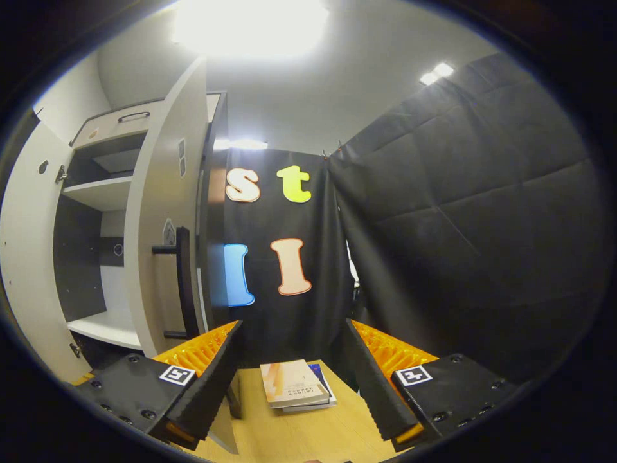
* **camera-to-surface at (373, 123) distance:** 89.7 cm
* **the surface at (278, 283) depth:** 89.0 cm
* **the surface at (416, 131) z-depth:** 66.5 cm
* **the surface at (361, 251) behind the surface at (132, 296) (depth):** 83.3 cm
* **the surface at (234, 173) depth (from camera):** 95.4 cm
